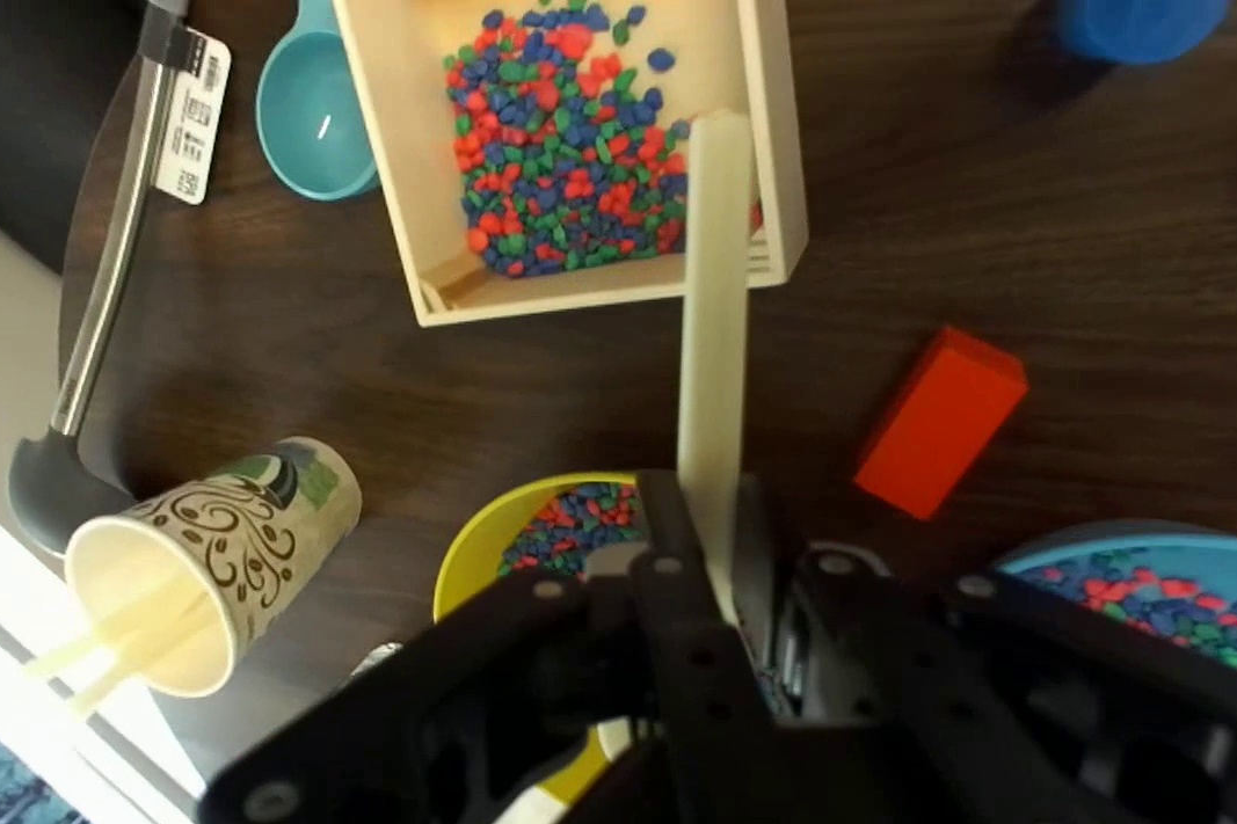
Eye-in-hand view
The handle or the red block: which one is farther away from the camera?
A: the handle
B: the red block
B
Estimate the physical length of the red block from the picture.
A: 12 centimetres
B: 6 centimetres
B
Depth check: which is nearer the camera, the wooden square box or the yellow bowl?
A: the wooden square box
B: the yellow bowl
A
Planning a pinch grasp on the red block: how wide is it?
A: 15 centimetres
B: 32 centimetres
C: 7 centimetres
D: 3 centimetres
D
